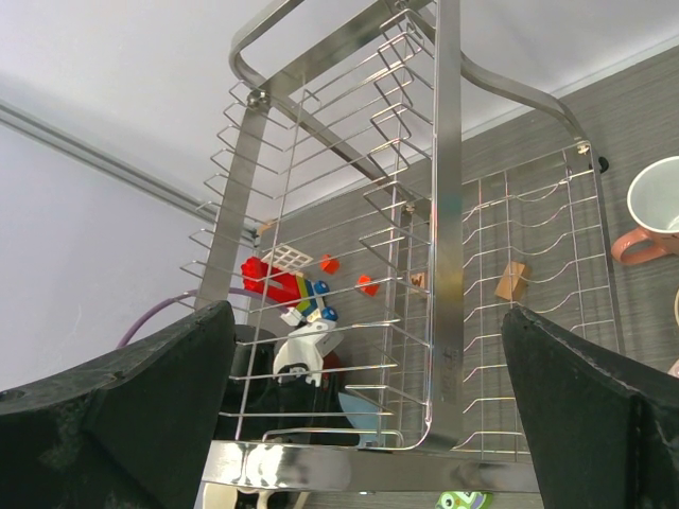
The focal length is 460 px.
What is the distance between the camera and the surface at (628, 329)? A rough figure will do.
Estimated at 19 in.

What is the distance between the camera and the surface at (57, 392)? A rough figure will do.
Estimated at 3 in.

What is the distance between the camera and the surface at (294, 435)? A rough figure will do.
Estimated at 20 in.

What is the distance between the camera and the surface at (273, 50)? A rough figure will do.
Estimated at 27 in.

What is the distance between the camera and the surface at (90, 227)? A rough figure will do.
Estimated at 36 in.

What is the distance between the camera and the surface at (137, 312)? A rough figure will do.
Estimated at 37 in.

